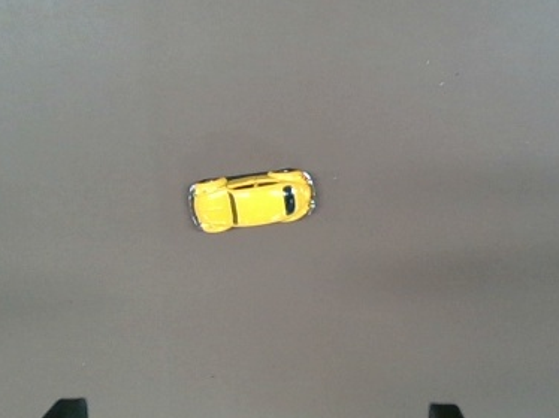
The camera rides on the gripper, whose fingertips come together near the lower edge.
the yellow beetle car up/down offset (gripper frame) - Up by 2.8 centimeters
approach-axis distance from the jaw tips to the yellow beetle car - 34.4 centimeters
